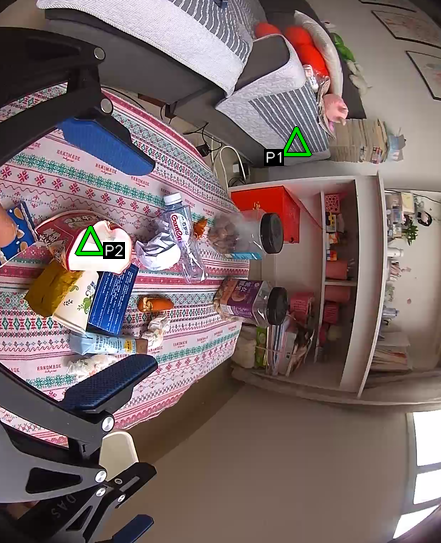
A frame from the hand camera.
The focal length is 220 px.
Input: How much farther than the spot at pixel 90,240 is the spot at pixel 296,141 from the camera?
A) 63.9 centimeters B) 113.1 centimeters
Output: A
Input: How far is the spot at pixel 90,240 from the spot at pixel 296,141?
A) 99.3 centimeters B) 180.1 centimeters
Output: A
